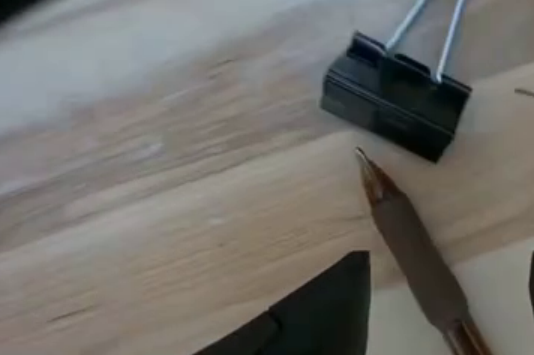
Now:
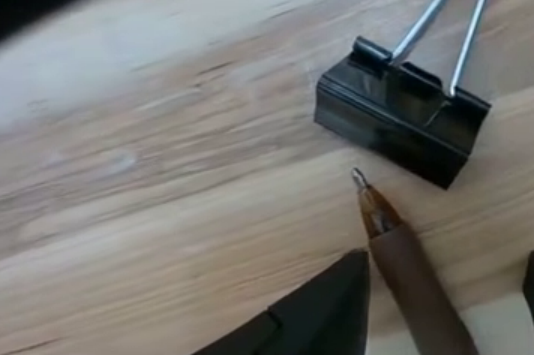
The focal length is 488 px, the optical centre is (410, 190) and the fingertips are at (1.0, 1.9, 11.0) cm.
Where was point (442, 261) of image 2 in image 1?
[435, 224]
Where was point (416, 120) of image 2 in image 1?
[408, 104]
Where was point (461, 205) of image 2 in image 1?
[449, 176]
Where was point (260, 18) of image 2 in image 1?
[266, 15]
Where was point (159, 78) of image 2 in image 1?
[179, 71]
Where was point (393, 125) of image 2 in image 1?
[388, 109]
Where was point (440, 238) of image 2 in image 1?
[432, 205]
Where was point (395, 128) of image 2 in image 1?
[390, 111]
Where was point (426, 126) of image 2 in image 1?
[417, 109]
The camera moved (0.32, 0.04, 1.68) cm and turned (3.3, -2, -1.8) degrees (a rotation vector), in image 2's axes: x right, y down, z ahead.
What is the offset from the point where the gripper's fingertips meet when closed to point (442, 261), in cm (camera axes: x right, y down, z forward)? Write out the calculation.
Same point in image 1: (435, 224)
Lens distortion: small
Without the rotation = (435, 224) rotated by (-3.3, 2, 1.8) degrees = (451, 254)
Shift in x = 451 - 442 = 9 px, too small to triangulate
Depth by eye ≈ 10.6 cm
Right of the camera = (x - centre x) · depth / focal length = (442 - 410) · 10.6 / 488 = 0.7 cm
Down from the camera = (y - centre y) · depth / focal length = (261 - 190) · 10.6 / 488 = 1.5 cm
Offset = (right, down, depth) - fingertips = (0.7, 1.5, 10.6) - (1.0, 1.9, 11.0) = (-0.3, -0.4, -0.4) cm
Between the fingers? yes
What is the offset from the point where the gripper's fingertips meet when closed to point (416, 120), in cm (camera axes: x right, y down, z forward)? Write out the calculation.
Same point in image 1: (408, 104)
Lens distortion: small
Without the rotation = (408, 104) rotated by (-3.3, 2, 1.8) degrees = (427, 133)
Shift in y = 133 - 120 = 13 px
Pixels from centre = 133 - 190 = -57 px
Depth = (focal length · move down - pixels from centre · move ahead) / shift = (488 · 0.04 - (-57) · 1.68) / 13 = (19.52 - (-95.76)) / 13 = 115.28 / 13 = 8.9 cm
Right of the camera = (x - centre x) · depth / focal length = (416 - 410) · 8.9 / 488 = 0.1 cm
Down from the camera = (y - centre y) · depth / focal length = (120 - 190) · 8.9 / 488 = -1.3 cm
Offset = (right, down, depth) - fingertips = (0.1, -1.3, 8.9) - (1.0, 1.9, 11.0) = (-0.9, -3.2, -2.1) cm
Between the fingers? no
